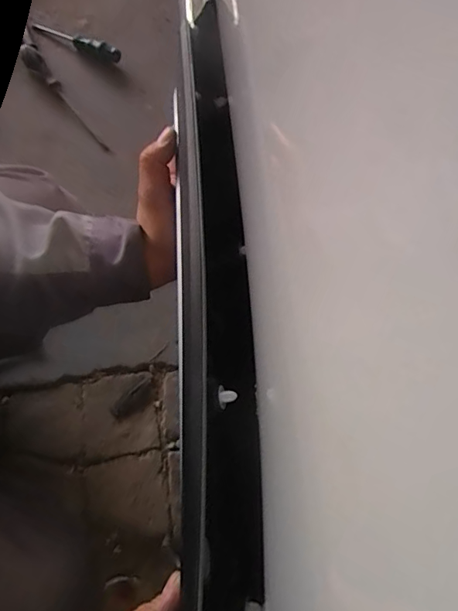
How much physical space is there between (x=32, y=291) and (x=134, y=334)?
0.363 meters

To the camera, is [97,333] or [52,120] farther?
[52,120]

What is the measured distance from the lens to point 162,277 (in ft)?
1.338

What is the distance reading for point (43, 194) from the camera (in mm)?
488

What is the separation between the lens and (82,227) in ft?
1.278

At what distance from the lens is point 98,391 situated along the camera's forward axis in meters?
0.705

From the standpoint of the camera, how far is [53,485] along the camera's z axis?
0.661 m

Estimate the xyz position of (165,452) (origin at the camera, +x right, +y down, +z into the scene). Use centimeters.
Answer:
(-9.5, 22.1, 68.9)

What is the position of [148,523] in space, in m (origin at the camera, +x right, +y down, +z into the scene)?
(-0.115, 0.312, 0.653)

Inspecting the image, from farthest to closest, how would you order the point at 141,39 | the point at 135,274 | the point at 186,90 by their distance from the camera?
the point at 141,39 > the point at 135,274 > the point at 186,90

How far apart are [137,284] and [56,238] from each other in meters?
0.077

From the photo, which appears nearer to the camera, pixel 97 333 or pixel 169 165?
pixel 169 165

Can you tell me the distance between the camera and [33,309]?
0.393m

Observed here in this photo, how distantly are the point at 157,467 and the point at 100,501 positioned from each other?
0.092 m

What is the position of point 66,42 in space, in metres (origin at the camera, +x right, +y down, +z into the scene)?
(-0.321, -0.522, 0.906)

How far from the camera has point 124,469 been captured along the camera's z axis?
2.225 feet

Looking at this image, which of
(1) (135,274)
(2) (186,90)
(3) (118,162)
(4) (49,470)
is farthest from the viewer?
(3) (118,162)

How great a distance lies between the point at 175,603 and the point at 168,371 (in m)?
0.480

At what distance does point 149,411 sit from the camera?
0.707m

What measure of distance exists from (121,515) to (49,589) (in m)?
0.313

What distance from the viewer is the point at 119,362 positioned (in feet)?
2.378

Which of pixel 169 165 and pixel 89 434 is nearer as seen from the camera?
pixel 169 165

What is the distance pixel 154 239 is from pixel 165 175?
5.3 cm
